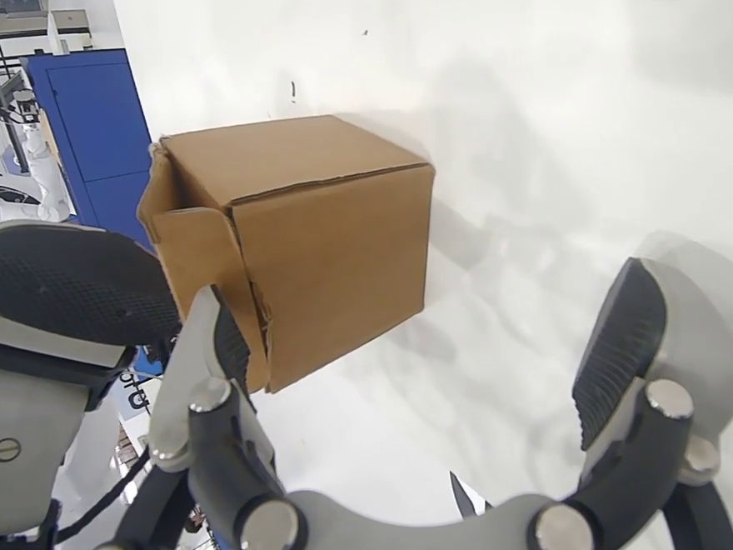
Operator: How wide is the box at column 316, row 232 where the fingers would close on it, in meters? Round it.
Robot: Just about 0.10m.
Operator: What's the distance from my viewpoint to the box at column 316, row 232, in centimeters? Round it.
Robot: Estimated at 13cm.
